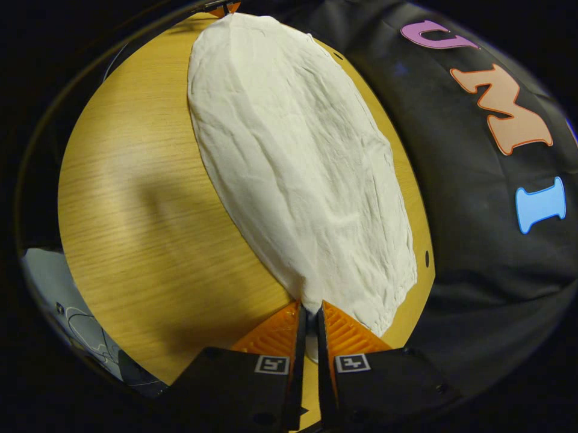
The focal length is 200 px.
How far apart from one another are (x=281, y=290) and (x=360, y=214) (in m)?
0.114

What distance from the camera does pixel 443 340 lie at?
0.391 metres

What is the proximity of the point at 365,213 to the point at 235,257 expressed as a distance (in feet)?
0.453

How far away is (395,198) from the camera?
0.296 m

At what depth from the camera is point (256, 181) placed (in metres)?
0.124

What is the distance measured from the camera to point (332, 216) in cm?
15.9

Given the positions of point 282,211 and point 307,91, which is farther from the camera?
point 307,91

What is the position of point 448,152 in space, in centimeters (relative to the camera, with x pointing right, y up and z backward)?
(48.0, 23.1, -40.4)

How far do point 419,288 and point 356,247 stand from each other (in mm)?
342

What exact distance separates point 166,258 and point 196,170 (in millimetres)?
63

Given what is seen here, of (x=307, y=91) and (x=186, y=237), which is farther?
(x=307, y=91)

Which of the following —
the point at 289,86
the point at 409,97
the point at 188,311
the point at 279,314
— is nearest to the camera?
the point at 188,311

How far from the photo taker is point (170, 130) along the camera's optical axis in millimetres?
98

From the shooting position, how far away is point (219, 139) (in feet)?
0.375

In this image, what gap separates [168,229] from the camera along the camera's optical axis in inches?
3.66

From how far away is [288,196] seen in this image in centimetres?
13.6

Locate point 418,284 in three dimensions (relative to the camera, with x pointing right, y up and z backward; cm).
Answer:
(29.7, -17.9, -34.7)
